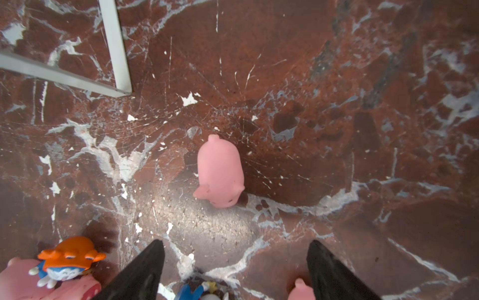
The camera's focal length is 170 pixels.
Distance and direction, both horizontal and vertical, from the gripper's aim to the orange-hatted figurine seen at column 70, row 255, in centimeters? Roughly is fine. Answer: left by 12 centimeters; down by 3 centimeters
